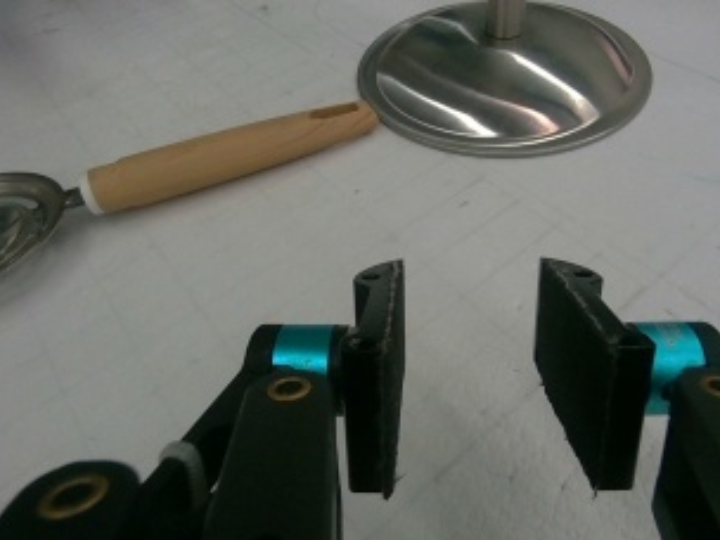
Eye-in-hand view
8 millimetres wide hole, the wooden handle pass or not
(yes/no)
no
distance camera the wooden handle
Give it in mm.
207
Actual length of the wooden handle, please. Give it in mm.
121
